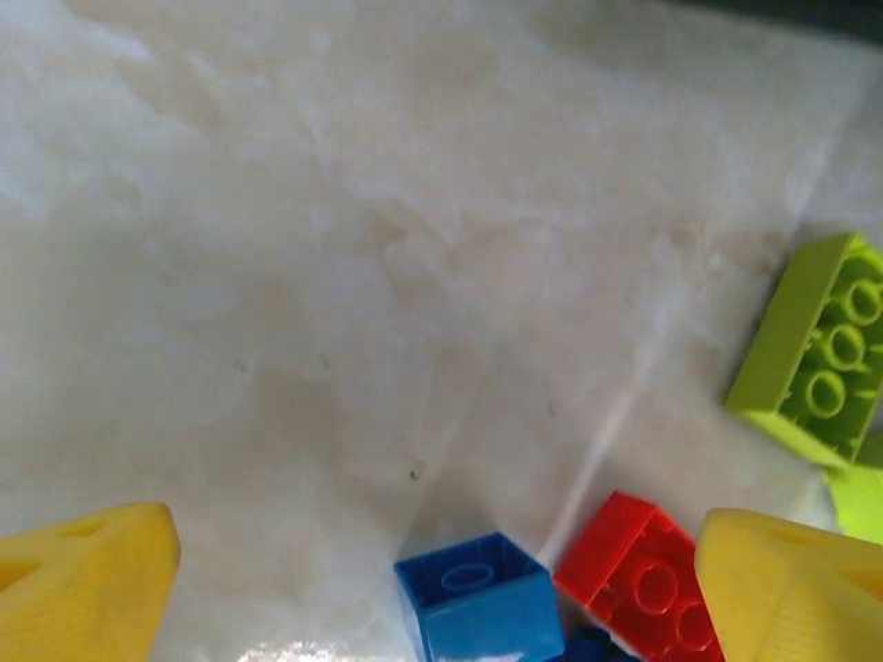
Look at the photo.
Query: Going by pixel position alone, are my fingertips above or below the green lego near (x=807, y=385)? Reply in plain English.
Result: In the shot, the fingertips are below the green lego near (x=807, y=385).
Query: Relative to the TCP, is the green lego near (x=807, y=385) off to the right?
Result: Yes.
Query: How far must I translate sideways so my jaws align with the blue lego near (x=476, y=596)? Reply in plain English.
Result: That's 0.9 cm to the right.
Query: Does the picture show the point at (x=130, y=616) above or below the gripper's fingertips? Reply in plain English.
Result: The point at (x=130, y=616) appears below the gripper's fingertips in the picture.
